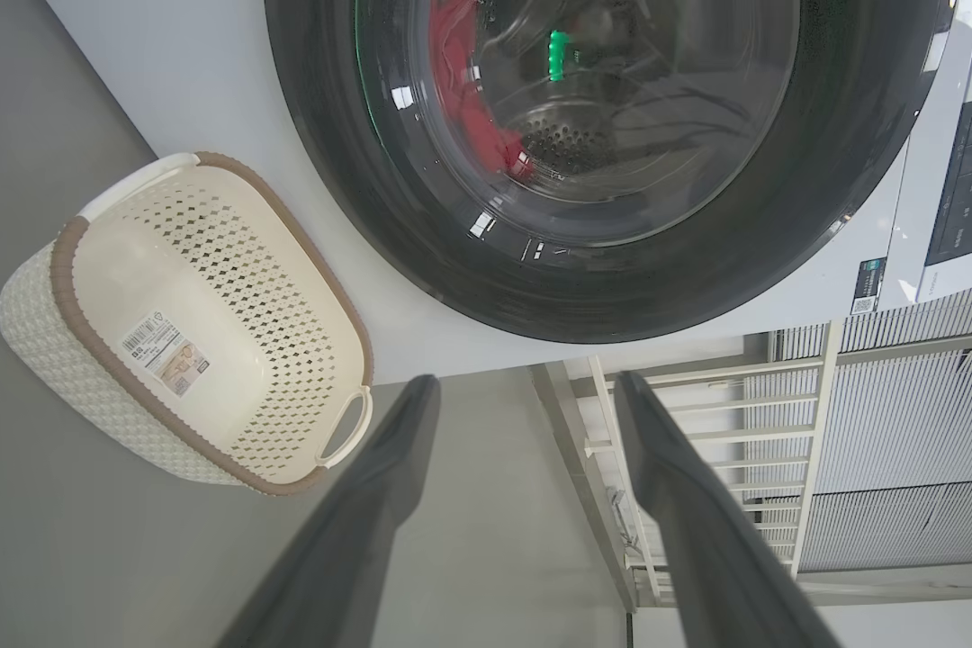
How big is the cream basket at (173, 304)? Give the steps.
Physical size ≈ 28.3 cm
Endpoints: (85, 208), (325, 468)
Apparent size = √((325 − 85)² + (468 − 208)²) = 354 px
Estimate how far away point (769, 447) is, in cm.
190.9
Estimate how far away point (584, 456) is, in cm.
190.6
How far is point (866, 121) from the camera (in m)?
0.307
